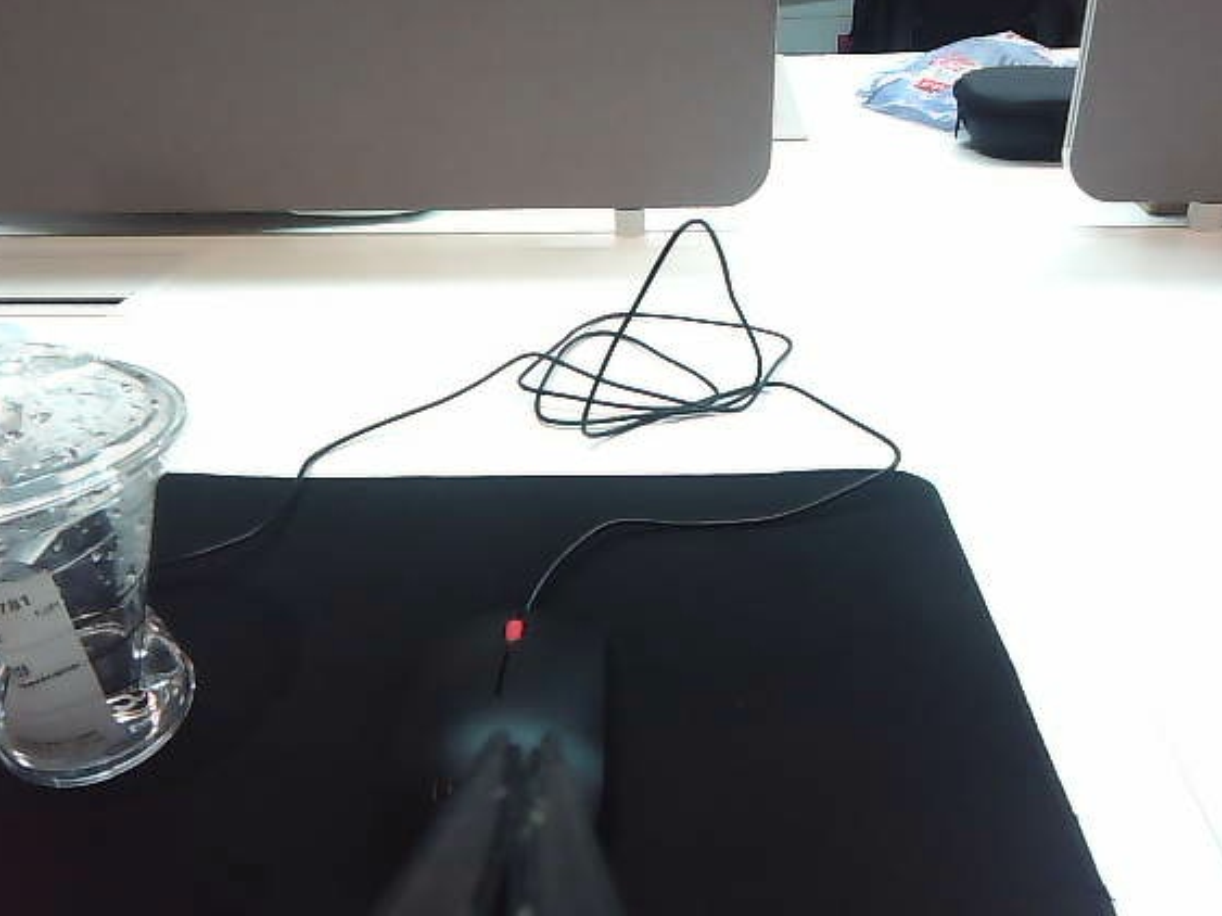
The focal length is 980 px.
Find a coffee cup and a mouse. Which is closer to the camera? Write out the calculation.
Coffee cup: pixel (57, 561), depth ≈ 24.8 cm
Mouse: pixel (522, 687), depth ≈ 27.9 cm
Comparison: 24.8 < 27.9
Closer to the camera: coffee cup
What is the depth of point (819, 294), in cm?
61.0
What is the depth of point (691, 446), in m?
0.456
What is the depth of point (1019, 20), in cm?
319.5
